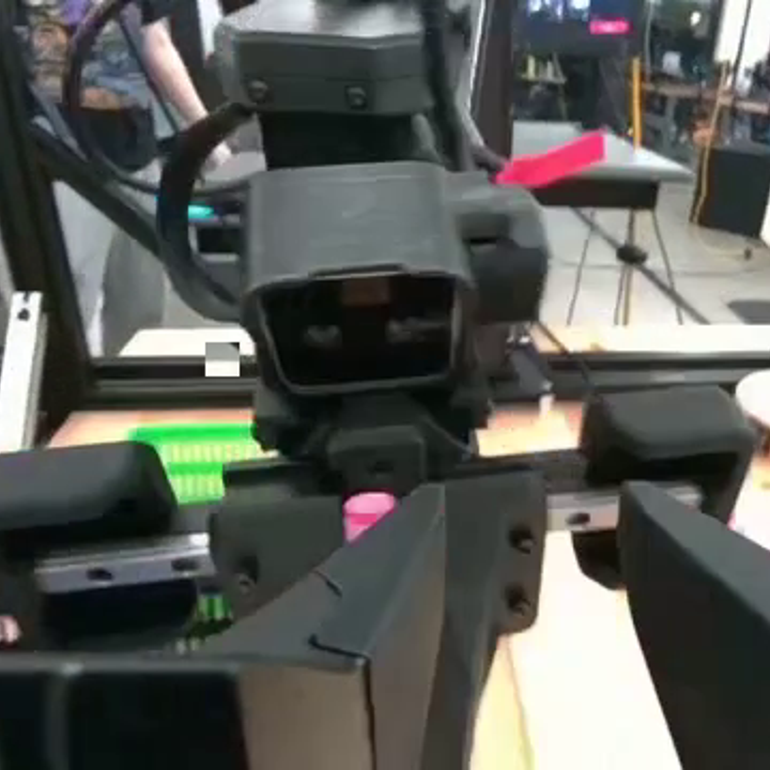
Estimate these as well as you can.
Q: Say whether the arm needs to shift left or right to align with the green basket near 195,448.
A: left
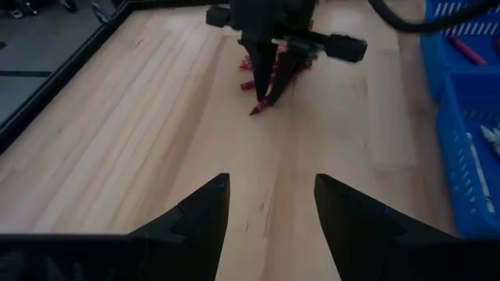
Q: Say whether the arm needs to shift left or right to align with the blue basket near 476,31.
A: right
